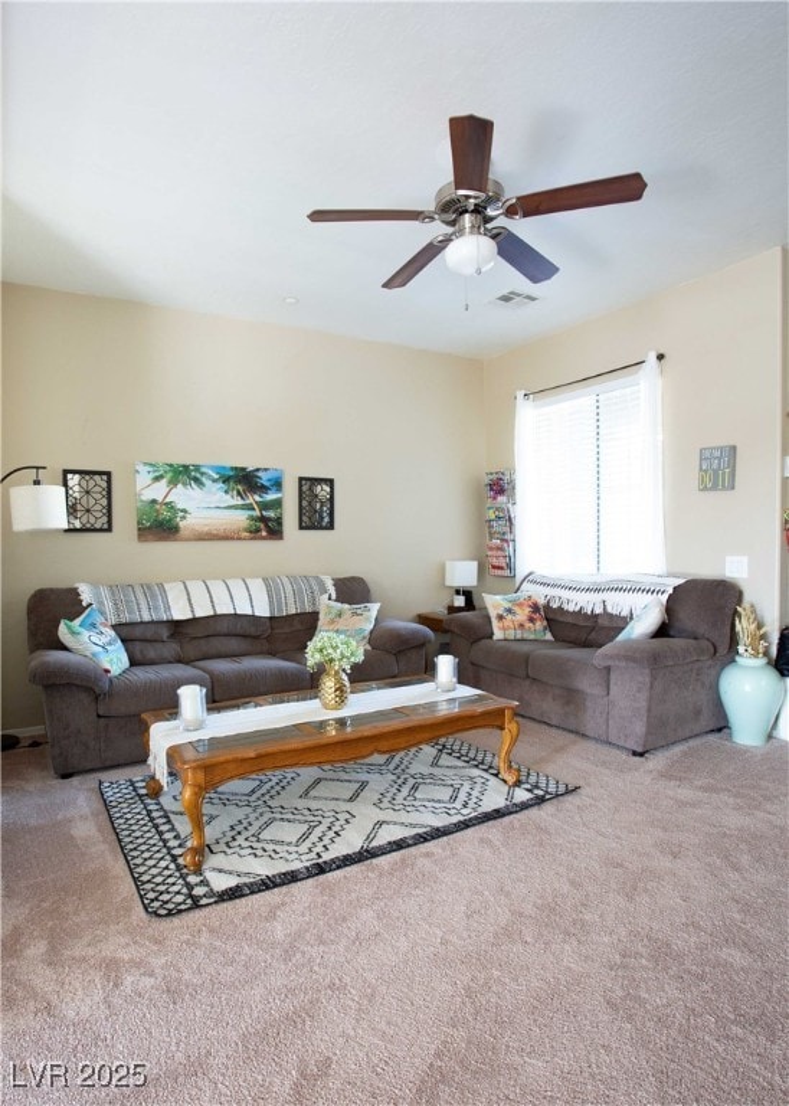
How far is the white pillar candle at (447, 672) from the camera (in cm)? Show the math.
Opposite edges: (446, 653), (446, 691)
Real size ≈ 19.5 cm
Apparent size = 691 − 653 = 38 px
Focal length ≈ 650 px
Depth = focal length × real size / apparent size = 650 × 19.5 / 38 = 333.6 cm
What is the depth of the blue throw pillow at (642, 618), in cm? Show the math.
Opposite edges: (656, 596), (621, 641)
Real size ≈ 34.9 cm
Apparent size = √((656 − 621)² + (641 − 596)²) = 57 px
Depth = focal length × real size / apparent size = 650 × 34.9 / 57 = 398.0 cm
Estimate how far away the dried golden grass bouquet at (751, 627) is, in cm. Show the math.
Opposite edges: (747, 602), (754, 658)
Real size ≈ 34.0 cm
Apparent size = √((754 − 747)² + (658 − 602)²) = 56 px
Depth = focal length × real size / apparent size = 650 × 34.0 / 56 = 394.6 cm
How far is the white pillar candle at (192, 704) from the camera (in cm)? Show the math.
Opposite edges: (191, 684), (193, 730)
Real size ≈ 19.5 cm
Apparent size = √((193 − 191)² + (730 − 684)²) = 46 px
Depth = focal length × real size / apparent size = 650 × 19.5 / 46 = 275.5 cm
